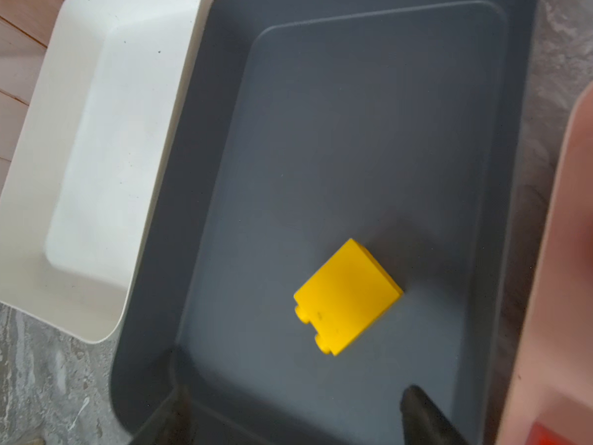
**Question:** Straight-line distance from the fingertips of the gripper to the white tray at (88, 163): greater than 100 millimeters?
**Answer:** Yep

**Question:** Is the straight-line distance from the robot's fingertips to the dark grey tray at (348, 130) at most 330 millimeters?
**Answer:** Yep

